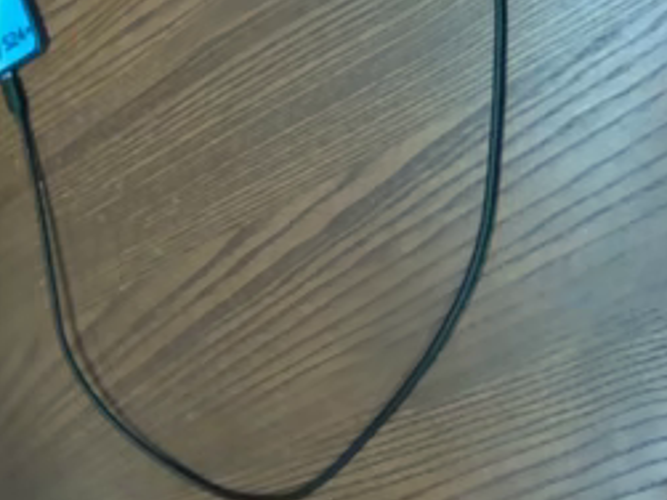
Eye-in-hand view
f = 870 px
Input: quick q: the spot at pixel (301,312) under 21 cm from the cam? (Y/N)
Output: N
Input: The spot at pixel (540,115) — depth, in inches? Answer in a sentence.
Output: From the lens, the spot at pixel (540,115) is about 14.8 in away.
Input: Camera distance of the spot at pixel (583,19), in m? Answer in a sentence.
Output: In camera coordinates, the spot at pixel (583,19) has a depth of 0.358 m.
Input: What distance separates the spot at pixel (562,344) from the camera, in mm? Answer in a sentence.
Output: From the viewpoint of this photo, the spot at pixel (562,344) is 397 mm away.
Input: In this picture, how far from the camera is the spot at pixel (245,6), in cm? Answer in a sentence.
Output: The distance between the lens and the spot at pixel (245,6) is 42.2 cm.
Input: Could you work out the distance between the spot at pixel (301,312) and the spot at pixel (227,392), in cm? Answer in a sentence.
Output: The spot at pixel (301,312) and the spot at pixel (227,392) sit about 7.2 cm from each other.
